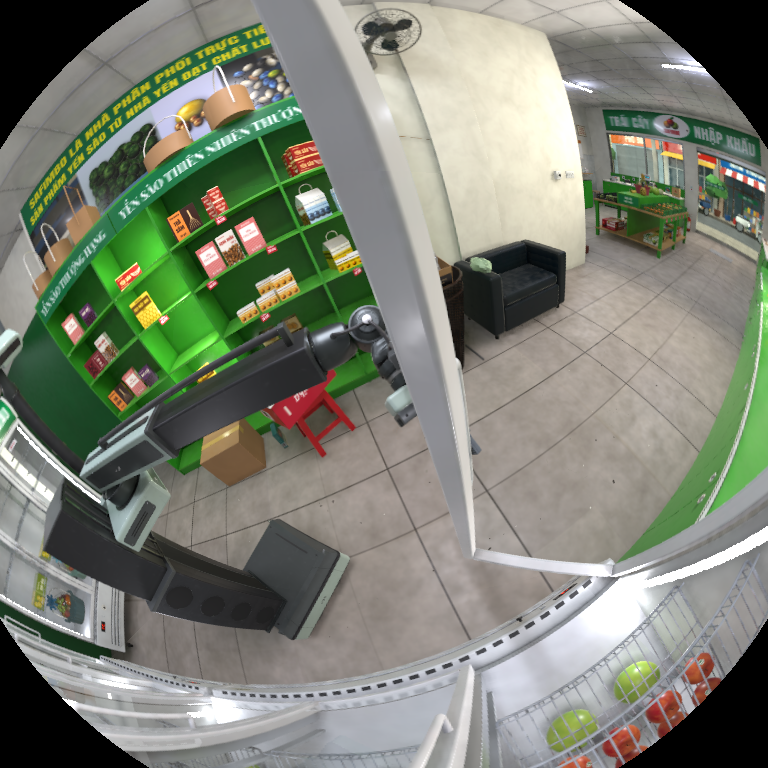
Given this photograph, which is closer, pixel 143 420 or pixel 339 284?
pixel 143 420

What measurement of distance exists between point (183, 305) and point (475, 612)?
270.0 cm

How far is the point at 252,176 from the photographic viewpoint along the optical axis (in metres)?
1.32

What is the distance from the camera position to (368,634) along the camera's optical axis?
94.7cm

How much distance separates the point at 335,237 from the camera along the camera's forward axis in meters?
1.72

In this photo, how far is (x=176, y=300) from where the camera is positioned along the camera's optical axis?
5.218ft

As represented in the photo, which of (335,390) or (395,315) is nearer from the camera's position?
(395,315)

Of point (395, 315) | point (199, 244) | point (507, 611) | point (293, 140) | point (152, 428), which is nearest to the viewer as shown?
point (395, 315)

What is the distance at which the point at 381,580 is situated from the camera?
3.806 ft

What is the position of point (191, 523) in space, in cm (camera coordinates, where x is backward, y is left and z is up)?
(-172.3, 167.6, -121.4)

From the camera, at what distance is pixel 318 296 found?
6.647ft

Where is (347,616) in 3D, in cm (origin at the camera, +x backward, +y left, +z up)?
(-104.2, 19.1, -121.4)

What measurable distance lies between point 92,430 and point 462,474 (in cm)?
411.7

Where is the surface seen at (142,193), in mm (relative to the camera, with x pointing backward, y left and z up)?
(-871, 1464, 1155)

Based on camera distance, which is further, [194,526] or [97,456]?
[194,526]

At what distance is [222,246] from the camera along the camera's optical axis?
1327 mm

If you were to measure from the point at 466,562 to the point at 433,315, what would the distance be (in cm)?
138.1

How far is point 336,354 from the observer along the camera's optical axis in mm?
422

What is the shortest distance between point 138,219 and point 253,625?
8.438 feet

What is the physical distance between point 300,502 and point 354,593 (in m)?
0.73

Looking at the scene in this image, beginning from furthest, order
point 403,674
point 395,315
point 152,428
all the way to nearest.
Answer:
point 403,674 → point 152,428 → point 395,315

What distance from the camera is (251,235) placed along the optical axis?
136.9 centimetres

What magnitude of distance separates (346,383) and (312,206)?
1.40m
